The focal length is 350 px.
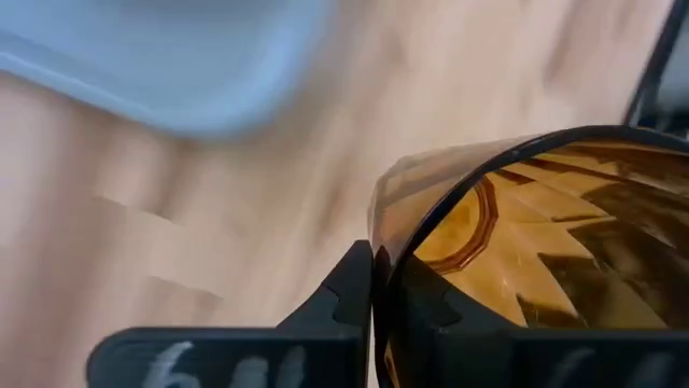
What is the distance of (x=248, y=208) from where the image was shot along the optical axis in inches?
9.57

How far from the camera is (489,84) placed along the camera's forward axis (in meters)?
0.280

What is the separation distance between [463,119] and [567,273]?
0.177 m

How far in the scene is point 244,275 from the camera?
24.8 centimetres

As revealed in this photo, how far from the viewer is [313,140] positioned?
9.78 inches

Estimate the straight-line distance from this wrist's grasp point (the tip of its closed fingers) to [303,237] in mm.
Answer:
152

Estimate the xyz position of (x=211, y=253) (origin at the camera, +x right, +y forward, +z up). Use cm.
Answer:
(-9.4, 24.0, -3.9)

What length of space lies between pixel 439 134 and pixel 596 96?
157 mm

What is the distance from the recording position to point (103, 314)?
0.227 m

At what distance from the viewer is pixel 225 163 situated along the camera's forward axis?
235 millimetres

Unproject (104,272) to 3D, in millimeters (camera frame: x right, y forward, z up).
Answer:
(-157, 224, -49)

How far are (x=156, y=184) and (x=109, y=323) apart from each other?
9.8 centimetres

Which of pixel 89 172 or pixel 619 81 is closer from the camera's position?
pixel 89 172

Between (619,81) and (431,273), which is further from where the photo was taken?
(619,81)

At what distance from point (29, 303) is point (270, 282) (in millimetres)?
148

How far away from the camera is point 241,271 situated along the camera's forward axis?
0.247m

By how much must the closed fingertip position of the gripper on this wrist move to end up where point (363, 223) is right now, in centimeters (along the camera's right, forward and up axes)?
(0.2, 15.7, -0.2)

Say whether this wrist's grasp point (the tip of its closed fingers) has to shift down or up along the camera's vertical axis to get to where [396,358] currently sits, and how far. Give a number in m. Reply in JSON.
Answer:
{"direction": "down", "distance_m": 0.019}

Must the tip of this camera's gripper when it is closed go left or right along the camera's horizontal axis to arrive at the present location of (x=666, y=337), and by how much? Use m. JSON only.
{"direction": "right", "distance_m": 0.023}

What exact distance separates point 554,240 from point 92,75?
26.0 cm

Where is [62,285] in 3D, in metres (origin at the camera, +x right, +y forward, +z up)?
(-0.181, 0.219, -0.056)

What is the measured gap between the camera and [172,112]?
223 mm

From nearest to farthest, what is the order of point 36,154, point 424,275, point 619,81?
point 424,275, point 36,154, point 619,81

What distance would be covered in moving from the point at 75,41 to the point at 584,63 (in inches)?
14.86

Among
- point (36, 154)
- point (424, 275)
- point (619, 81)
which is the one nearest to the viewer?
point (424, 275)

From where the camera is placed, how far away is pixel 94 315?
0.739 feet

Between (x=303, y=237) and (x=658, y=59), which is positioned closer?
(x=303, y=237)
